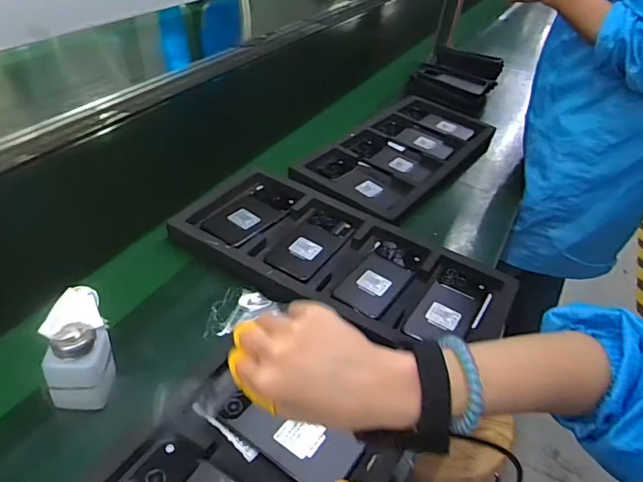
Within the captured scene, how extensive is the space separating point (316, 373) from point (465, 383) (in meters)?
0.101

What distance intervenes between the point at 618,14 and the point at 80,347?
83.5 cm

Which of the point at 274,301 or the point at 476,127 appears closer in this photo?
the point at 274,301

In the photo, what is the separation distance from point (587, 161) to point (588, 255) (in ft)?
0.783

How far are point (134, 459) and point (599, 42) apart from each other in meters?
0.848

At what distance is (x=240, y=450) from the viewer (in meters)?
0.474

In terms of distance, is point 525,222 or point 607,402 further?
point 525,222

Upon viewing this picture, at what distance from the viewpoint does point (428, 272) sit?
29.42 inches

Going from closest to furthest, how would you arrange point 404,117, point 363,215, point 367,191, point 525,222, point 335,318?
point 335,318 < point 363,215 < point 367,191 < point 525,222 < point 404,117

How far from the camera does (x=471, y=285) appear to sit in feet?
2.442

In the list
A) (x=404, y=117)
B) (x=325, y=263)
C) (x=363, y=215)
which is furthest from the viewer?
(x=404, y=117)

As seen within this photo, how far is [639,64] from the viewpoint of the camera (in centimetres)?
74.1

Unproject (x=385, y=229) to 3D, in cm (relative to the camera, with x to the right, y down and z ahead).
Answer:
(10.2, -1.8, 79.4)

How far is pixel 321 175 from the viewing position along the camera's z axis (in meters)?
0.896

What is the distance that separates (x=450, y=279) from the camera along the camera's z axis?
745mm

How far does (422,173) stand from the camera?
3.130 feet

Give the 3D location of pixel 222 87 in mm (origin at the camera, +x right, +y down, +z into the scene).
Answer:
(-256, -397, 1278)

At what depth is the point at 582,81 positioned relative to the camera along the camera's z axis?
843mm

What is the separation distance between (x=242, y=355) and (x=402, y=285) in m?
0.426

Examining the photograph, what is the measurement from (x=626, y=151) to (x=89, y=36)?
201.9cm

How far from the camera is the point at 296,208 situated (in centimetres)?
81.5

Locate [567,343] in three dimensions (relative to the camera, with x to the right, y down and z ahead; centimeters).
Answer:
(18.8, 7.8, 37.8)

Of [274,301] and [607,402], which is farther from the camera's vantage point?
[274,301]
